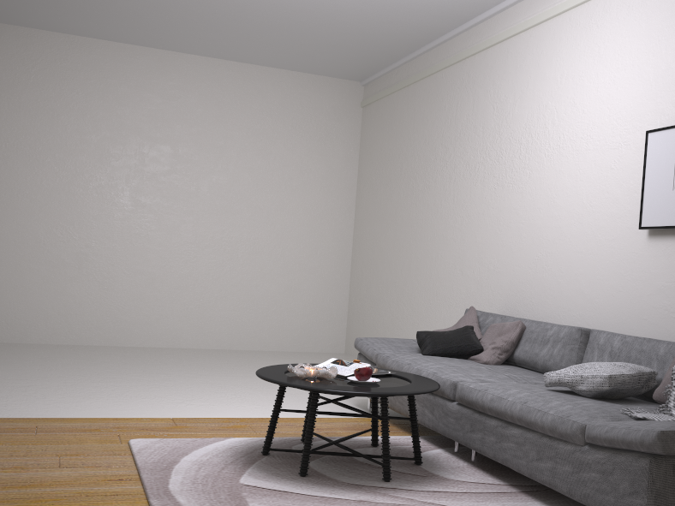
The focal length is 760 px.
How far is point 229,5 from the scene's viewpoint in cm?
666

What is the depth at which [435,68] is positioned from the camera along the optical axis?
7.20 m

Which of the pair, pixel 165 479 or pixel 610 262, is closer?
pixel 165 479

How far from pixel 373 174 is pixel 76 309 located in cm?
352

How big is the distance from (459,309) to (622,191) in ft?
6.91

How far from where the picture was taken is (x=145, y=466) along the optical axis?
11.5ft

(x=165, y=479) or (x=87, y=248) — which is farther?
(x=87, y=248)

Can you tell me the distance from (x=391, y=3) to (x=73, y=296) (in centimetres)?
439

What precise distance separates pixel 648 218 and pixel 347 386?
2.09m

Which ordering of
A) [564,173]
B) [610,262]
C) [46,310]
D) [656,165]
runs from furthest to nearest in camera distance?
[46,310]
[564,173]
[610,262]
[656,165]

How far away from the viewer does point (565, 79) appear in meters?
5.31

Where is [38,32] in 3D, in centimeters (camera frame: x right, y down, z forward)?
(-306, -224, 782)

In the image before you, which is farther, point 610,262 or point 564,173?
point 564,173

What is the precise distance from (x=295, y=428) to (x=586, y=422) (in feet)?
6.54

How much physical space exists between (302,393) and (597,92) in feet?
10.1

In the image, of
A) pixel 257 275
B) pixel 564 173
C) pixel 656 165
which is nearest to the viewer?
pixel 656 165

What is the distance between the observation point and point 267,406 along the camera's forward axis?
17.4 feet

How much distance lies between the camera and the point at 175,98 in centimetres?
828

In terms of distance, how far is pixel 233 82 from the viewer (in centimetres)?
850

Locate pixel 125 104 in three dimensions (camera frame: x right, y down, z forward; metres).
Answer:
(-2.25, -1.58, 8.11)

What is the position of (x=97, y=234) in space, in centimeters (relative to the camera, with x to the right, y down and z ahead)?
(-253, -20, 801)

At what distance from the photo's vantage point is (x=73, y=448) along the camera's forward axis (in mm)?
3775

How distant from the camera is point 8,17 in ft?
24.6
